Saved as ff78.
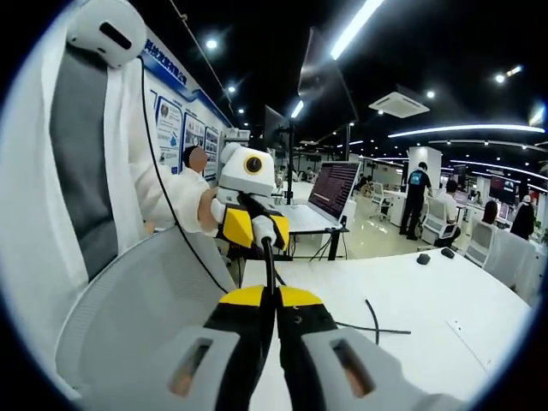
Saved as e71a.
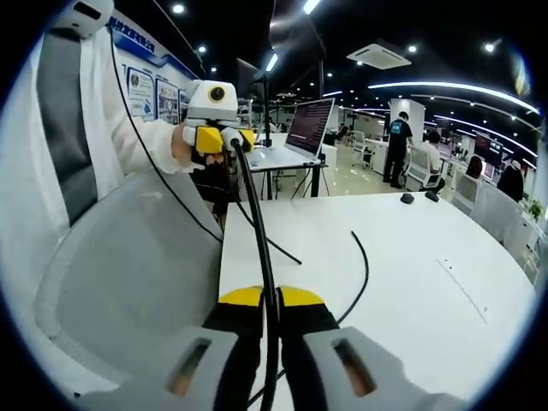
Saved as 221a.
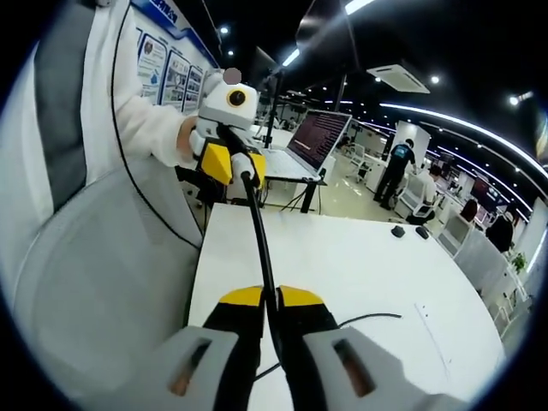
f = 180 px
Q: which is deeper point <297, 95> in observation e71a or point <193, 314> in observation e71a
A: Point <297, 95> in observation e71a.
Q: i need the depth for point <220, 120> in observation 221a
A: Approximately 0.23 m.
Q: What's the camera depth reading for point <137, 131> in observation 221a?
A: Approximately 0.23 m.
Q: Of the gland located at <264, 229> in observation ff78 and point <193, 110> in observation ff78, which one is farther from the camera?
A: Point <193, 110> in observation ff78.
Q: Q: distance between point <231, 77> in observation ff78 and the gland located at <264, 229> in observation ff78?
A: Approximately 3.73 m.
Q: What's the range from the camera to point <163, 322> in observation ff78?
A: Approximately 0.20 m.
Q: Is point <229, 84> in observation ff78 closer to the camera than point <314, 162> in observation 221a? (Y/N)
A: N.
